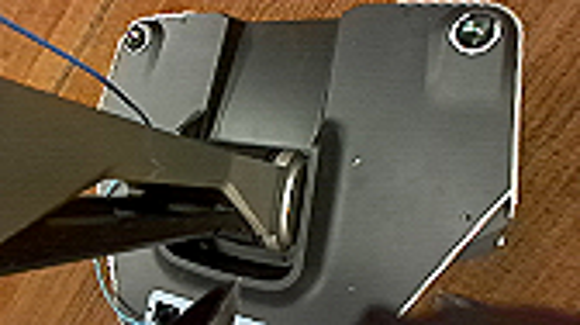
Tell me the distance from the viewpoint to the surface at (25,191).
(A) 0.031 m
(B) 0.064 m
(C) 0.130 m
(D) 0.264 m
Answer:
C
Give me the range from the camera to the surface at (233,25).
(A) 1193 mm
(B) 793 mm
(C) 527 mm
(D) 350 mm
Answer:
C
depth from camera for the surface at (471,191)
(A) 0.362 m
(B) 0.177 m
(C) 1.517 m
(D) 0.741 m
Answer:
A
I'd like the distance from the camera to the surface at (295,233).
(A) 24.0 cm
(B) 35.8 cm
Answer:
B
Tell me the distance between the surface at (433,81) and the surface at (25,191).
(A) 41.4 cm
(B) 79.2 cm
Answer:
A
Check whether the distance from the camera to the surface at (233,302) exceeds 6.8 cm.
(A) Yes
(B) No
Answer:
A
